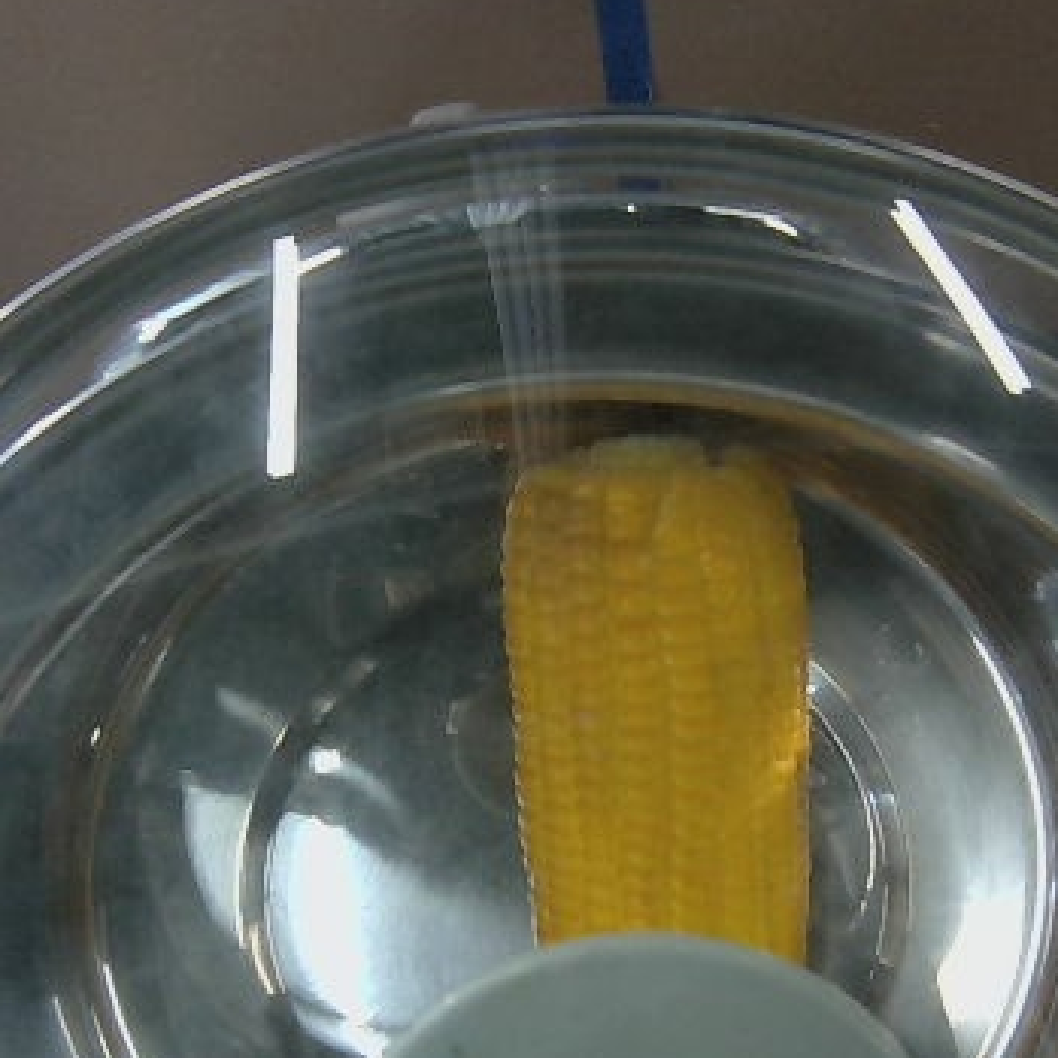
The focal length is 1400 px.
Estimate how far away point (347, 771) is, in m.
0.288
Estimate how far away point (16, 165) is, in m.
0.290
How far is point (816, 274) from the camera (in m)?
0.177
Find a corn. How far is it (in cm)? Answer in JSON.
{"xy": [656, 583], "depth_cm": 21.6}
